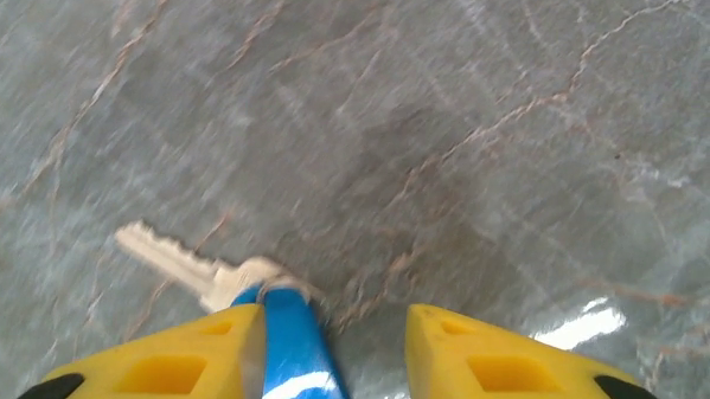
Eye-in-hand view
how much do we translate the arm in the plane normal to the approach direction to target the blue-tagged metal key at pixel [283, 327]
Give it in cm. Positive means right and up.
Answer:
(-1.2, -1.2)
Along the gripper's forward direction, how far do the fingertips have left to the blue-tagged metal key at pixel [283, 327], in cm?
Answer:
1.1
